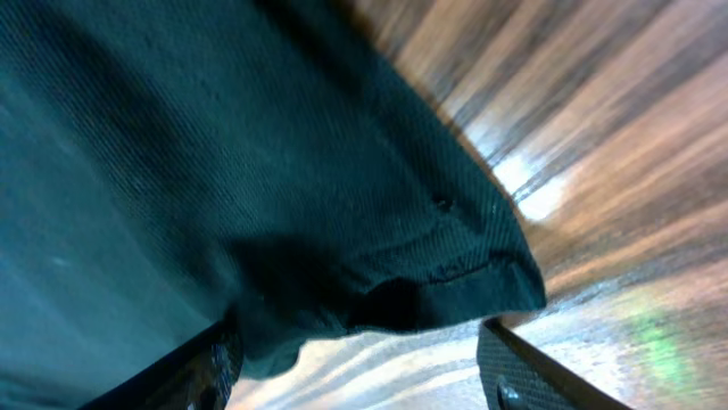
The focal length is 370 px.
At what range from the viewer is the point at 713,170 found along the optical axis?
5.3 centimetres

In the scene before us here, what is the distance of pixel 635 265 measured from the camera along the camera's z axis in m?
0.069

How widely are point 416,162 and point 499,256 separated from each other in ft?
0.089

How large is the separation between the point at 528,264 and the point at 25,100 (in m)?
0.106

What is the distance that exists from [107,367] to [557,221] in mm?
220

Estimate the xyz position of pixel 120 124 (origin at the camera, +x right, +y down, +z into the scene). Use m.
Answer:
(-0.046, -0.015, 0.070)

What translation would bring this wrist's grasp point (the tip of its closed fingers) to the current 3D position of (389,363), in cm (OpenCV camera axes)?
(1.0, 1.8, 2.7)

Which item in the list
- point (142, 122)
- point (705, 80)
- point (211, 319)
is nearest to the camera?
point (705, 80)

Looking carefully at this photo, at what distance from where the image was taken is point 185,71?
0.061 meters

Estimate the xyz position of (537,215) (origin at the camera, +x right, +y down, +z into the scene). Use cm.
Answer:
(3.2, 0.2, 6.6)

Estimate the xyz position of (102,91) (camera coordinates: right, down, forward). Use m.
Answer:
(-0.047, -0.020, 0.067)

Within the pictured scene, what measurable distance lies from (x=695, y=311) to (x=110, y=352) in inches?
8.50

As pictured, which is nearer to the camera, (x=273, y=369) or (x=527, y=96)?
(x=527, y=96)

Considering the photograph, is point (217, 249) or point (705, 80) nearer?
point (705, 80)

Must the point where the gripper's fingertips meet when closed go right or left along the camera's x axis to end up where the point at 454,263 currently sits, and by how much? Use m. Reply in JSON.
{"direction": "right", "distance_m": 0.020}

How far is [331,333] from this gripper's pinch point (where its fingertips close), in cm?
0.9

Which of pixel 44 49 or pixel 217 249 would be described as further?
pixel 217 249

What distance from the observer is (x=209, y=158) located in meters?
0.072

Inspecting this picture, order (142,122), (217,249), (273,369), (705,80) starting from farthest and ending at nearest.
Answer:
(273,369), (217,249), (142,122), (705,80)

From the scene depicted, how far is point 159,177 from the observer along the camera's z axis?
77mm

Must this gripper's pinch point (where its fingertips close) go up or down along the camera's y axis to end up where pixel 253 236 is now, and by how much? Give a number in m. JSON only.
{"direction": "up", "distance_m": 0.027}

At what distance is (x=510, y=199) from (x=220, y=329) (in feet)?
0.225

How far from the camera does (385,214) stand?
70mm

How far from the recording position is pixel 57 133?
79mm

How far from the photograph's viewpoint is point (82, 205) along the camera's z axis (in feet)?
0.321

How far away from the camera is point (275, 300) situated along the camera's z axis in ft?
0.321
